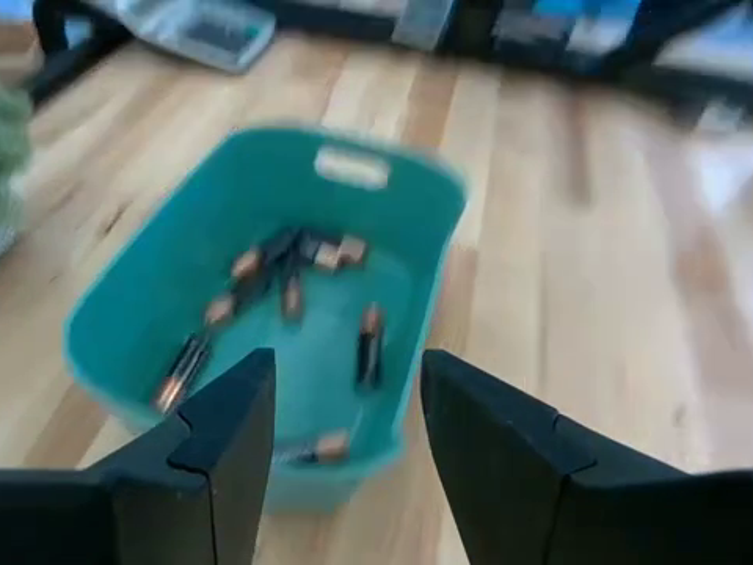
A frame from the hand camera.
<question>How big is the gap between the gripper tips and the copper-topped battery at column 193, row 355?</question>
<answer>It's 18.3 cm.</answer>
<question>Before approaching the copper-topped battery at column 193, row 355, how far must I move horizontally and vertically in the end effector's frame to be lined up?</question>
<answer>Aligning the claw with the copper-topped battery at column 193, row 355 in the gripper frame takes 7.1 cm to the left and 7.4 cm down.</answer>
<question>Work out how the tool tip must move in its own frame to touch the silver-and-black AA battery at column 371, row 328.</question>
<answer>The hand-frame displacement from the fingertips to the silver-and-black AA battery at column 371, row 328 is 2.7 cm to the right, 6.7 cm down and 17.2 cm forward.</answer>
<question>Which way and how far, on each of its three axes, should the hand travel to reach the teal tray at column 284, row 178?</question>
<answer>About 2.4 cm to the left, 0.9 cm up and 23.9 cm forward.</answer>
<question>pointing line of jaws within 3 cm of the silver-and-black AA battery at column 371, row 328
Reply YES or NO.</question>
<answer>NO.</answer>
